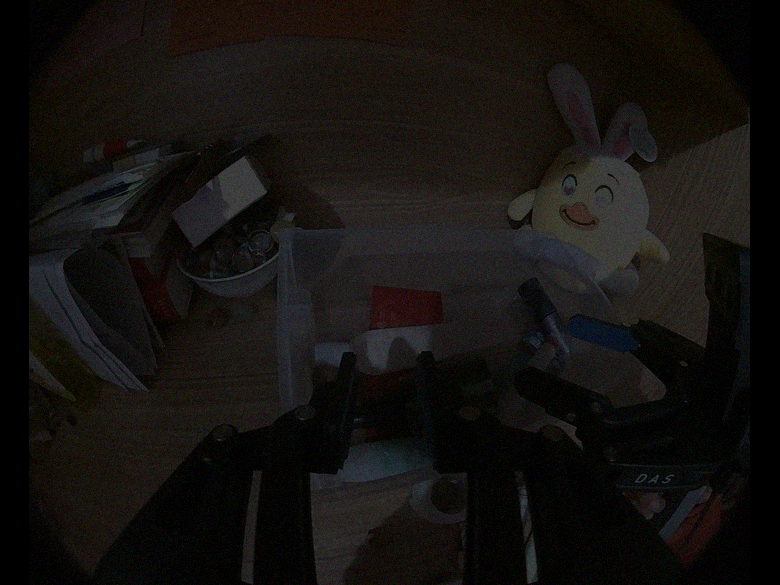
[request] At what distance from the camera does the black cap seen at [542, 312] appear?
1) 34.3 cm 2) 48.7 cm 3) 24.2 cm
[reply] 3
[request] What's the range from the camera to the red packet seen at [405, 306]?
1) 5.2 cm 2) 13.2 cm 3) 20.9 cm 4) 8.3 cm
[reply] 3
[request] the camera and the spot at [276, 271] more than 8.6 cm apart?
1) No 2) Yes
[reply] 2
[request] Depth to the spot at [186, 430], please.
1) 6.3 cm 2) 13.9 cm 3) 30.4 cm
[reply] 2
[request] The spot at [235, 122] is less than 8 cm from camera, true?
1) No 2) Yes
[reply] 1
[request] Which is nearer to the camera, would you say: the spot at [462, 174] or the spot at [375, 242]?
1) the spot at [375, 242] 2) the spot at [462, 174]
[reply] 1
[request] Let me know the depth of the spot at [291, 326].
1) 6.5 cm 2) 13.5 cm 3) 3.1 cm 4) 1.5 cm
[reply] 2
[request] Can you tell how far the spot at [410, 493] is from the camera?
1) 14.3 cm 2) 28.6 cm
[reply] 1
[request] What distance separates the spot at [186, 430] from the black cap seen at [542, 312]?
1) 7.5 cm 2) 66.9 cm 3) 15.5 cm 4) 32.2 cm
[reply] 4
